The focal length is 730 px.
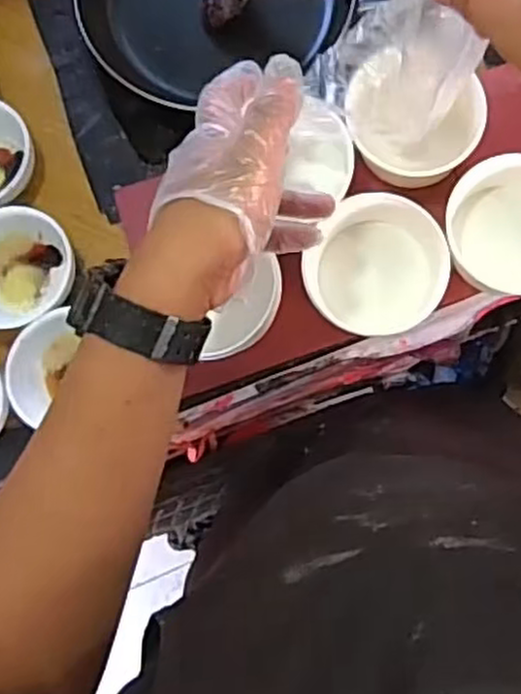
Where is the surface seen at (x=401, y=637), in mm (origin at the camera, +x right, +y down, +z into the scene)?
(54, 105, 279)

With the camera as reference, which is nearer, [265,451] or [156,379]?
[156,379]

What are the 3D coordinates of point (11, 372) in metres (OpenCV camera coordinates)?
(-0.177, 0.014, 0.577)

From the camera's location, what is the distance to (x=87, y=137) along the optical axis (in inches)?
25.41

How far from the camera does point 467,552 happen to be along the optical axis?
0.330 metres

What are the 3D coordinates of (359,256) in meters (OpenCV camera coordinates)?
(0.082, -0.076, 0.589)

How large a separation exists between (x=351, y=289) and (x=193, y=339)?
0.684 feet

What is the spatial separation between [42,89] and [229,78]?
27.2 cm

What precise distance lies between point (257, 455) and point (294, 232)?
56.6 centimetres

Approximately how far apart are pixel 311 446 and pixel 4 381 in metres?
0.473

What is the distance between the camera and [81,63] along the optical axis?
0.655 metres

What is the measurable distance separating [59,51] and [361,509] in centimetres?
49.1

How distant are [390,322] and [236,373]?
133 millimetres

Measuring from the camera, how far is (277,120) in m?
0.392

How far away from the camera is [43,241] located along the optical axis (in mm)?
624

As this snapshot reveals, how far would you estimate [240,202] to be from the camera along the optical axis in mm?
380

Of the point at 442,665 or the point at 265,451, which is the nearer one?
the point at 442,665

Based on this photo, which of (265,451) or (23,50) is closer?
(23,50)

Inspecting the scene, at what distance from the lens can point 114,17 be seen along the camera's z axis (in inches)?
24.70

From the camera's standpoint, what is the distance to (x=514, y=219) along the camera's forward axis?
1.845ft

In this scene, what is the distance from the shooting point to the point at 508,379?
49.51 inches

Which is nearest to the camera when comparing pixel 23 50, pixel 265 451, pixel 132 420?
pixel 132 420

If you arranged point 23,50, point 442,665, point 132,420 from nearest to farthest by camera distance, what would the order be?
1. point 442,665
2. point 132,420
3. point 23,50
